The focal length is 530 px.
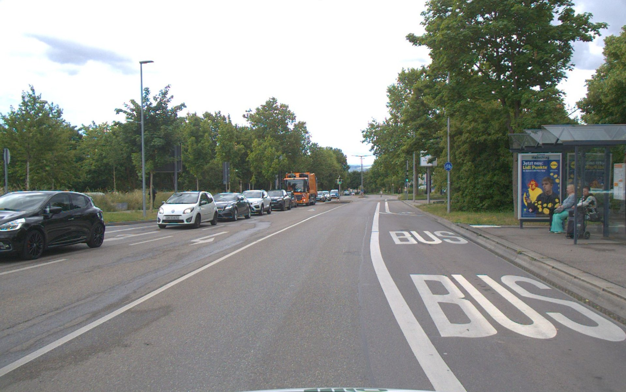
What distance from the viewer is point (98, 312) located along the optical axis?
630 centimetres

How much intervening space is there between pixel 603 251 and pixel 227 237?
1021 cm

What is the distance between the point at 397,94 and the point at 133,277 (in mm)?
66818

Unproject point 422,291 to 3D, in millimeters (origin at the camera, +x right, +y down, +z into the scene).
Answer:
(1533, 1387, 7751)

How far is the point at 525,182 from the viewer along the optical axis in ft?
54.7

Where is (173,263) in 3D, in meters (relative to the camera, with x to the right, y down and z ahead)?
(-2.89, 1.34, 10.49)

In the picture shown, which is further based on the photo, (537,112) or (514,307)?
(537,112)

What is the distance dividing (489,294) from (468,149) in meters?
19.0

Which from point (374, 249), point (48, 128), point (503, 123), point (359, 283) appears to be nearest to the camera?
point (359, 283)

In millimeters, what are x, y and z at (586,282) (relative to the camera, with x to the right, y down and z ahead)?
(4054, 1287, 7964)

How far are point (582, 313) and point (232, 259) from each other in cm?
678

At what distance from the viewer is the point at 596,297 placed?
745 centimetres

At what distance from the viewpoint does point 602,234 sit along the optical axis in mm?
14102

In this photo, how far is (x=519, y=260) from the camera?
11116 mm

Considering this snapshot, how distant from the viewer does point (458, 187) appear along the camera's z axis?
27.7 m

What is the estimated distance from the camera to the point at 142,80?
92.8 feet

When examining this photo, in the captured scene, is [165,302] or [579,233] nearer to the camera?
[165,302]

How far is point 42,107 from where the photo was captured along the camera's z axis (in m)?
30.1

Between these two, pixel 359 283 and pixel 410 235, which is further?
pixel 410 235

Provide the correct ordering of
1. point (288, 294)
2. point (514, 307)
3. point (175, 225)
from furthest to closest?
point (175, 225) > point (288, 294) > point (514, 307)

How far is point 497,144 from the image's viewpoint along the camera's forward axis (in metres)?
26.7

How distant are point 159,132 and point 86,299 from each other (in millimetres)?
24721

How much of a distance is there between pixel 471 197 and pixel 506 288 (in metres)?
18.7
